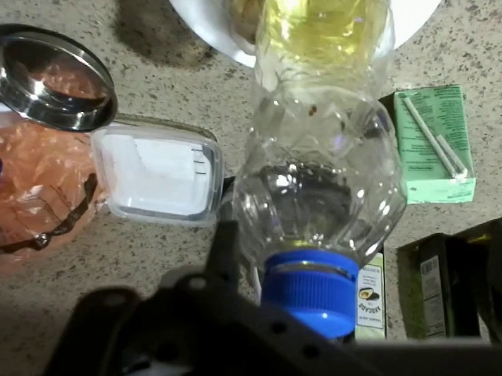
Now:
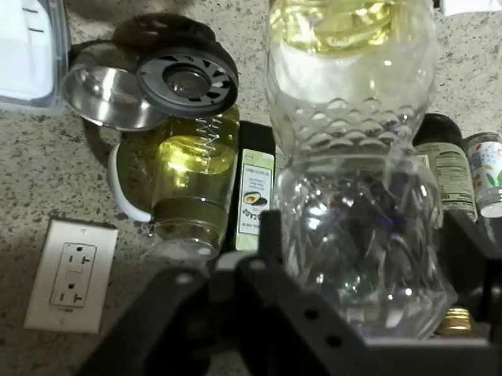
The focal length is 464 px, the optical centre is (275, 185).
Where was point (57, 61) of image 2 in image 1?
[213, 192]
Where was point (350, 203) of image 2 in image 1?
hidden
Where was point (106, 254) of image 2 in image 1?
hidden
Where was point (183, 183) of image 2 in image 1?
hidden
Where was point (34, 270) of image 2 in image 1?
hidden
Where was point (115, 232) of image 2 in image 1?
hidden
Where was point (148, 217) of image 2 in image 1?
hidden
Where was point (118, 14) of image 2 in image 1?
hidden
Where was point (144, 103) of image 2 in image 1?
hidden
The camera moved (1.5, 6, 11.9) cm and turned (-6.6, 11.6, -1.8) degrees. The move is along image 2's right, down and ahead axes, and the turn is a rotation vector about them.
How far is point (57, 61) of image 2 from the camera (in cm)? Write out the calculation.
Same point in image 1: (213, 192)
Lens distortion: small
Corrected for the turn = (213, 192) rotated by (6.6, -11.6, 1.8) degrees = (113, 134)
Parallax in y = 134 − 61 = 73 px
Pixels from centre = 134 − 185 = -51 px
Depth = (focal length × move down − pixels from centre × move ahead) ÷ parallax = (464 × 6 − (-51) × 11.9) ÷ 73 = (2784 − (-606.9)) ÷ 73 = 3390.9 ÷ 73 = 46.5 cm
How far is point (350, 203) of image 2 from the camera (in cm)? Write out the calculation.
Same point in image 1: hidden, so can't triangulate
Depth ≈ 18.4 cm
